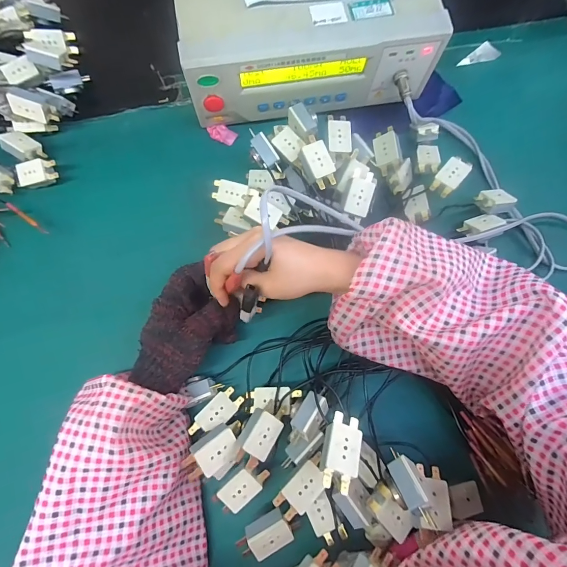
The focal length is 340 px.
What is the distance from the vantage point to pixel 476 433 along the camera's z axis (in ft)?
1.096

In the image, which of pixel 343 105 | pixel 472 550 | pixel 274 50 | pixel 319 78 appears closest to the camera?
pixel 472 550

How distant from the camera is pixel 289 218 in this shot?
39.7 cm

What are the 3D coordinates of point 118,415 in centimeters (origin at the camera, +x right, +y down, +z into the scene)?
(-13.4, 10.7, 27.6)

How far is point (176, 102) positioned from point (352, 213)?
30.7 centimetres

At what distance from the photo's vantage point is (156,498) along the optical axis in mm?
294

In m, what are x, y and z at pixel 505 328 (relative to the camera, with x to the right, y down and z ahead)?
(0.186, 0.038, 0.285)

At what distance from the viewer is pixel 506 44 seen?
512mm

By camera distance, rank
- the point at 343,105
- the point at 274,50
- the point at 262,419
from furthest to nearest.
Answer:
the point at 343,105
the point at 274,50
the point at 262,419

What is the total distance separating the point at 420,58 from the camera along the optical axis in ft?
1.323

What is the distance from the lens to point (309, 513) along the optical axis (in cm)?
32.4

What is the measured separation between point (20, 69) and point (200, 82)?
0.806 feet

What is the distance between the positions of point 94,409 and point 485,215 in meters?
0.460

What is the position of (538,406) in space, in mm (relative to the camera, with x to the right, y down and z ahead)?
(200, 96, 266)

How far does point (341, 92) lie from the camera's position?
1.429ft

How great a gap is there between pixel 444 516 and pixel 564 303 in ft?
0.664

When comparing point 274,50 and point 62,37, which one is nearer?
point 274,50

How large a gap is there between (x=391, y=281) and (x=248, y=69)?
0.938ft

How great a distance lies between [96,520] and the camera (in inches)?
10.70

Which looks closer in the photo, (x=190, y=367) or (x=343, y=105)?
(x=190, y=367)

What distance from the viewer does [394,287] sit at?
280mm

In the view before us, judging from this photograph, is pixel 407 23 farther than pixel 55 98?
No

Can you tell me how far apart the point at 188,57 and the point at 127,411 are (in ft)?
1.169
